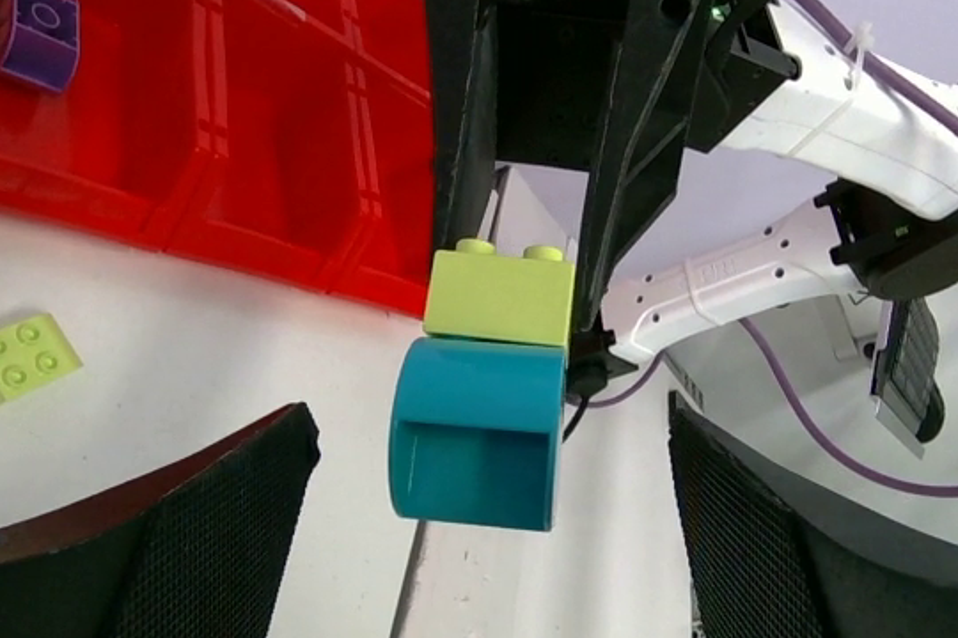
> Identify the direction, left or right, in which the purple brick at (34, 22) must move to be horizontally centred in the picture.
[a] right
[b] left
a
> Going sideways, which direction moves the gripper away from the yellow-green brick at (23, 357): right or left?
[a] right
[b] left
a
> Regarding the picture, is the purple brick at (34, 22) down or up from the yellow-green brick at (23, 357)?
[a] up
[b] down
a
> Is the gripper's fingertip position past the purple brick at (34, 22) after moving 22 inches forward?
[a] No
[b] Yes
b
